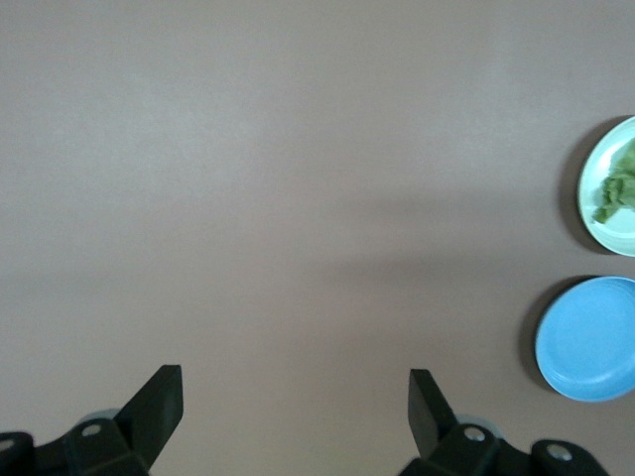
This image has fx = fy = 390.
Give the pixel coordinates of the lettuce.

<617, 188>

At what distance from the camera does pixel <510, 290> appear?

56.6cm

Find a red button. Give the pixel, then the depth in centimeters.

I can't answer that: there isn't a red button in the photo.

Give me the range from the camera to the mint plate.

53.9cm

